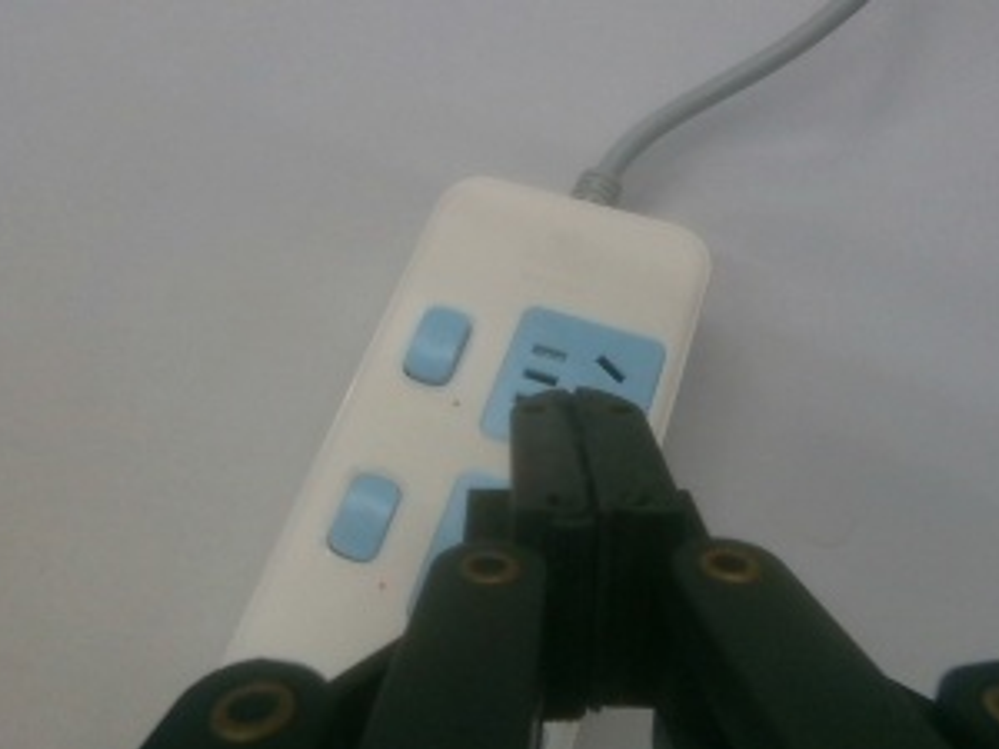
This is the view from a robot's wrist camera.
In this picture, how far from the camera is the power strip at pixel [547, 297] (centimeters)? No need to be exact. 17 cm
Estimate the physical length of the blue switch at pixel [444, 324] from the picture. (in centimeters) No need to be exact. 2 cm
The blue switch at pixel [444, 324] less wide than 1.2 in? yep
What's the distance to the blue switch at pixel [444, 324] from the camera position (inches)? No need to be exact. 7 in
